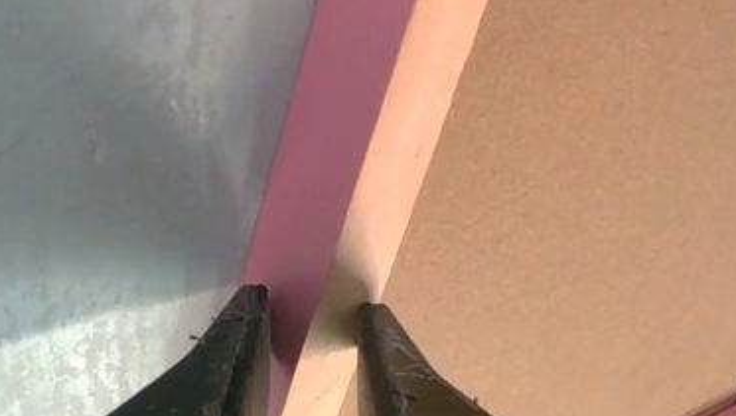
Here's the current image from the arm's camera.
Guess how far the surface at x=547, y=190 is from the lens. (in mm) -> 192 mm
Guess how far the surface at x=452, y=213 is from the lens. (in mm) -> 173 mm
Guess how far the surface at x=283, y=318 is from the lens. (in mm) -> 149 mm
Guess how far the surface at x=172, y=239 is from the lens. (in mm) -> 140 mm
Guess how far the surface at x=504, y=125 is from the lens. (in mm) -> 168 mm
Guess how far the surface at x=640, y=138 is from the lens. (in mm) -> 206 mm
